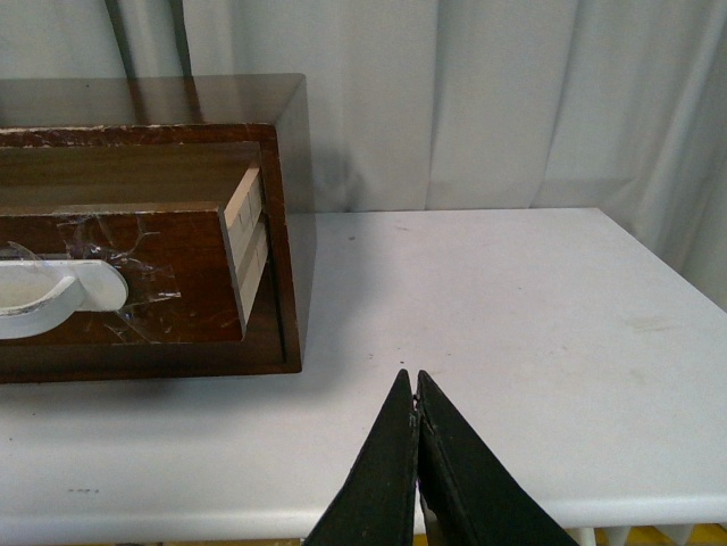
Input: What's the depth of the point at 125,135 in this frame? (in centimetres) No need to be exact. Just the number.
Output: 28
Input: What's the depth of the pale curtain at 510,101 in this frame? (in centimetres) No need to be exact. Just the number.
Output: 58
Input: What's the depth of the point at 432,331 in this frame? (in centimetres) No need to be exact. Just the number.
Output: 44
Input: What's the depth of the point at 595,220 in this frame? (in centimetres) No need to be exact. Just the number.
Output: 65
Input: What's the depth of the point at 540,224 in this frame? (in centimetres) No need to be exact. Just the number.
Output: 64
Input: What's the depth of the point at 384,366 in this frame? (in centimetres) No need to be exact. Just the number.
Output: 40
